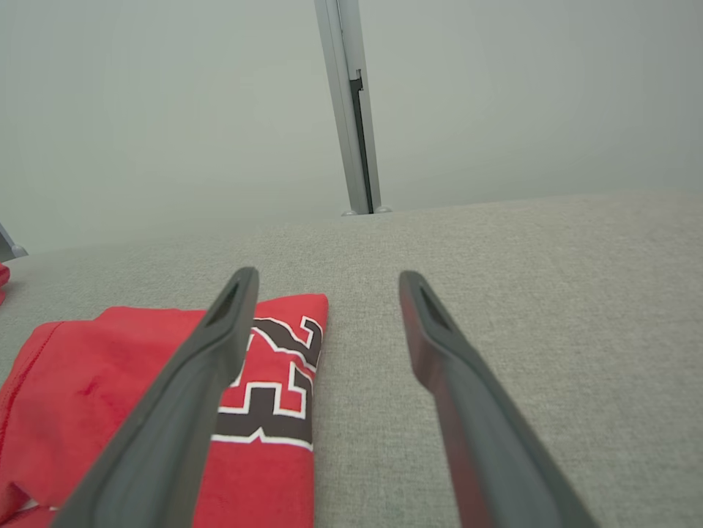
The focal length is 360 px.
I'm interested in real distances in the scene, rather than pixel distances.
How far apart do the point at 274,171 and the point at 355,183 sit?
16.5 cm

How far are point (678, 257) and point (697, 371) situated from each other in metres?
0.121

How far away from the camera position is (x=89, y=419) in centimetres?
18.4

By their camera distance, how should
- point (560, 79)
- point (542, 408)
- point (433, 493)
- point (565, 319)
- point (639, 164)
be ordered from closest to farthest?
point (433, 493) → point (542, 408) → point (565, 319) → point (560, 79) → point (639, 164)

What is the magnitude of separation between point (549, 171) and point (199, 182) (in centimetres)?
68.8

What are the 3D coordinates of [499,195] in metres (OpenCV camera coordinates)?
(0.278, -0.130, 0.684)

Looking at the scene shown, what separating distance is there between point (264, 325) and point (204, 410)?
0.537ft

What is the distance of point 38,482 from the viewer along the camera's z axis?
16.5cm

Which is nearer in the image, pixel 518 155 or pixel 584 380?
pixel 584 380

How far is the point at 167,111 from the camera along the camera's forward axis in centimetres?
67.1

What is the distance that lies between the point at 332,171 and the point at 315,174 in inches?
1.38

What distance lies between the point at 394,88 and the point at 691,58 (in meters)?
0.445

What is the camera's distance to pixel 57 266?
0.463m

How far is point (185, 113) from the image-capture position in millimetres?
670

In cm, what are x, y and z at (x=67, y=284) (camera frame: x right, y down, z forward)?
(-33.4, 2.5, 39.7)

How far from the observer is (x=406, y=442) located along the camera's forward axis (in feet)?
0.615

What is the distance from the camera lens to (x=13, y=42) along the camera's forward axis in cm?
63.0

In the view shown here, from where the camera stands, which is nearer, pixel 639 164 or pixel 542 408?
pixel 542 408

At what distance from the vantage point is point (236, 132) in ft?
2.225

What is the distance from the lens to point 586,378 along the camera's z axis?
20.4cm

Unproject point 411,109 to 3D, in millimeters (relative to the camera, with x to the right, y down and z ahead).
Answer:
(104, -269, 622)

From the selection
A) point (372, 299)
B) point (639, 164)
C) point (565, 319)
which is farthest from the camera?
point (639, 164)

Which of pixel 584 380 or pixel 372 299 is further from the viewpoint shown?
pixel 372 299
